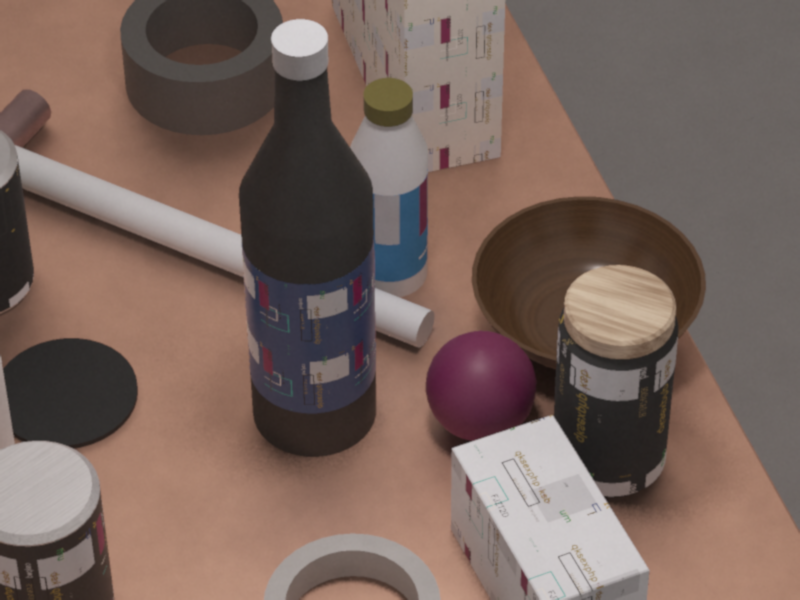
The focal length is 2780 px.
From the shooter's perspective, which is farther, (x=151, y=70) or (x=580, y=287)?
(x=151, y=70)

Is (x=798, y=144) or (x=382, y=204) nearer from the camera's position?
(x=382, y=204)

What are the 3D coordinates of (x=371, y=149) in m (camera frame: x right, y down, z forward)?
(-0.017, -0.091, 1.685)

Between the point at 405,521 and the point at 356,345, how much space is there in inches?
4.34

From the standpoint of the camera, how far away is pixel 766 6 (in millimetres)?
3076

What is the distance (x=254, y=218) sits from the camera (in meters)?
1.550

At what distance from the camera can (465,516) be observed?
5.247ft

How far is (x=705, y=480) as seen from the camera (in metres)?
1.663

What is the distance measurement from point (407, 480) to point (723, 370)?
3.560 ft

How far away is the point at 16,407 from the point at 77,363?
5.0cm

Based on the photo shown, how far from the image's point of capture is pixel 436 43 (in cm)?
176.6

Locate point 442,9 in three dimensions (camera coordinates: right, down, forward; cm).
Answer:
(2.7, -18.3, 174.7)

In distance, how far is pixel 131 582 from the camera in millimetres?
1612

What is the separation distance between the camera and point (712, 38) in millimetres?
3040

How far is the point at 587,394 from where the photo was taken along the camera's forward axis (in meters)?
1.589

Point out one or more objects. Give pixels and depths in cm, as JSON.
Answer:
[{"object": "coaster", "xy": [69, 392], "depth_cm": 170.8}]

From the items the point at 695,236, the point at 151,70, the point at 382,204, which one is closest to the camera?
the point at 382,204
